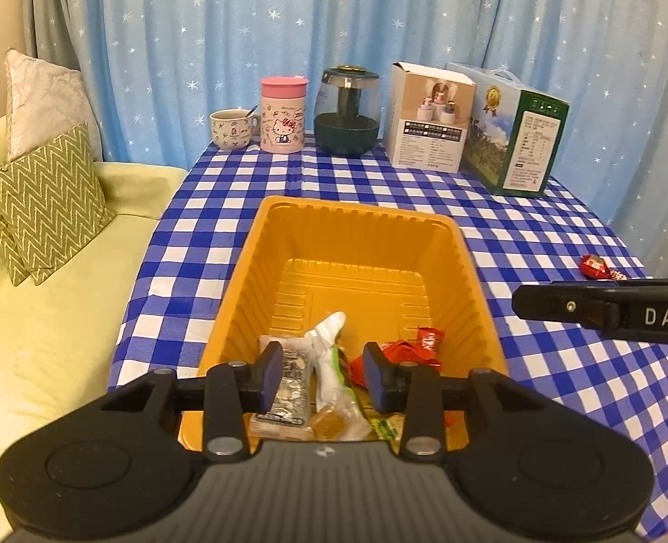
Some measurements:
Camera distance of point (391, 377) in inches? A rough figure will do.
=> 4 inches
Point (177, 193) — depth?
(A) 33 inches
(B) 19 inches
(C) 6 inches
(D) 10 inches
=> B
Distance of point (282, 131) from camera < 10 inches?
(A) No
(B) Yes
=> A
